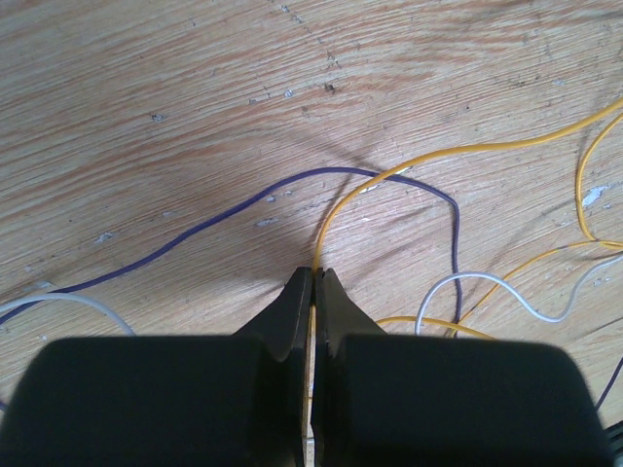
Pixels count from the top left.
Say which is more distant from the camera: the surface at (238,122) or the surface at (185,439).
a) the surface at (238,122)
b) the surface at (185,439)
a
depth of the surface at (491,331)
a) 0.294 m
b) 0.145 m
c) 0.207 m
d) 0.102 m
c
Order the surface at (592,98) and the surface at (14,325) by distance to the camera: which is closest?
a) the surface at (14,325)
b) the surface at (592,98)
a
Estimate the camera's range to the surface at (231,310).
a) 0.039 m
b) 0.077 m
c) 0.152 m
c
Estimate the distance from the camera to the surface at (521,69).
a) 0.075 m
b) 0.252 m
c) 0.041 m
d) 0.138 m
d
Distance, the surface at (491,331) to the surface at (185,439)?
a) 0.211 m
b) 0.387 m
a
